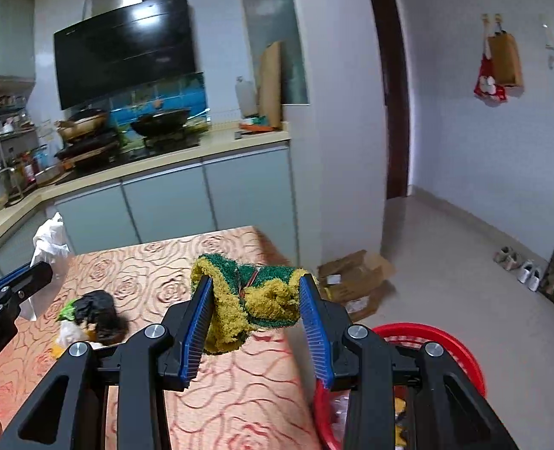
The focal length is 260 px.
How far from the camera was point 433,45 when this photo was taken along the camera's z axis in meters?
1.401

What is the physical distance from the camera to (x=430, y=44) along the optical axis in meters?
1.424

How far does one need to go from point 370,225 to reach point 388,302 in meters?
0.410

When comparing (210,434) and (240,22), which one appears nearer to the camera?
(210,434)

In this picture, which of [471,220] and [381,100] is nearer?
[381,100]

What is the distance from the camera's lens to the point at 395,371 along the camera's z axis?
6.5cm

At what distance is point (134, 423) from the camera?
4.0 centimetres

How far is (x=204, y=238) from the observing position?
0.550 metres

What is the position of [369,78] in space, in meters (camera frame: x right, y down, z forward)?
(0.353, -0.533, 0.818)

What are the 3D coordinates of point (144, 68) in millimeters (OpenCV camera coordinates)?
(-712, -864, 1122)

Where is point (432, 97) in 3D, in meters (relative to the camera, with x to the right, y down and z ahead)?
(1.273, -1.008, 1.661)

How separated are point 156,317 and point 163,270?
0.125 meters

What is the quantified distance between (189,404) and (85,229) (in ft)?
3.561

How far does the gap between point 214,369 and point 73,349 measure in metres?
0.249

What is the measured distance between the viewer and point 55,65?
87.8 cm

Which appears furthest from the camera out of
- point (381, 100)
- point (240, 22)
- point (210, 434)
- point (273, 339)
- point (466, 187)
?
point (466, 187)

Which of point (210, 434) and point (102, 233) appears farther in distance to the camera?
point (102, 233)

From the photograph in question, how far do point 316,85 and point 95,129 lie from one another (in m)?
1.046

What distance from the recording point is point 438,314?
3.413ft

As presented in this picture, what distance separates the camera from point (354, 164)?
3.108ft

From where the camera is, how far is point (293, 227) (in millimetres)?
1306

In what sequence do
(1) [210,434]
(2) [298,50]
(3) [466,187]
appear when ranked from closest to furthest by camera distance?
(1) [210,434] → (2) [298,50] → (3) [466,187]

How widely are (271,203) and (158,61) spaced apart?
101.3 centimetres
